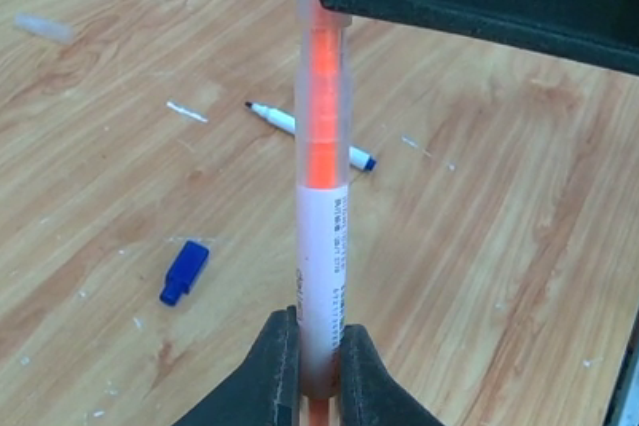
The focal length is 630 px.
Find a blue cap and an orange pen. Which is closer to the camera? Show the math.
Blue cap: pixel (193, 256), depth ≈ 30.8 cm
Orange pen: pixel (313, 136), depth ≈ 11.1 cm
Depths: 11.1 < 30.8
Closer to the camera: orange pen
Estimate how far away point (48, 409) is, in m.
0.263
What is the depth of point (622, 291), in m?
0.390
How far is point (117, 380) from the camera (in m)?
0.277
